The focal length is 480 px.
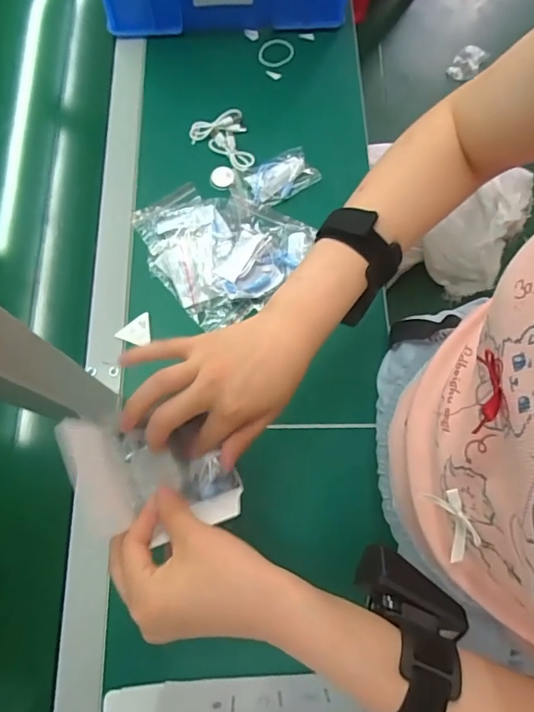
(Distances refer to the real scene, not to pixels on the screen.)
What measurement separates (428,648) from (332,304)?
0.214 metres

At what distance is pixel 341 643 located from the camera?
0.877 ft

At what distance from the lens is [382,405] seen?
45.2cm

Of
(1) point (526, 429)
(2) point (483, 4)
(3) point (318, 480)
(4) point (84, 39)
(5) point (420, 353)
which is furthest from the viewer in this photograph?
(2) point (483, 4)

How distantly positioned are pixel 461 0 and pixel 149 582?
2195 millimetres

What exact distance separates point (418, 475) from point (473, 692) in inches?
4.89

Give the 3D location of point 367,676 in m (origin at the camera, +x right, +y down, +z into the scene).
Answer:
(0.053, 0.170, 0.268)

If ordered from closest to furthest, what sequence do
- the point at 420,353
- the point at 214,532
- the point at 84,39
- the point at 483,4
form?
1. the point at 214,532
2. the point at 420,353
3. the point at 84,39
4. the point at 483,4

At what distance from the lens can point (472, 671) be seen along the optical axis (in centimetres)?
29.6

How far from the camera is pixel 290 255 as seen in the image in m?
0.542

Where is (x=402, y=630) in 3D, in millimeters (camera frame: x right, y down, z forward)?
(79, 162, 296)

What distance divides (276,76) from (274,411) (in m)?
0.524

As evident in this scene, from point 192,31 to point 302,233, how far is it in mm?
345

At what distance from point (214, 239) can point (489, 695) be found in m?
0.450

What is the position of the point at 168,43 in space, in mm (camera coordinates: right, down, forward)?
(-138, -438, 635)

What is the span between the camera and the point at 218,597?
0.869 ft

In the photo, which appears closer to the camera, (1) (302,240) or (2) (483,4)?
(1) (302,240)

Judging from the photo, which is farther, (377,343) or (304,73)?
(304,73)

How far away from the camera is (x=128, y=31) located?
24.26 inches

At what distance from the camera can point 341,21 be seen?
0.658 meters

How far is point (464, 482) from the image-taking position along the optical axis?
0.298 m

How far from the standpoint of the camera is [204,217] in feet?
1.800

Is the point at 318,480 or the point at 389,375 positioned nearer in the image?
the point at 389,375
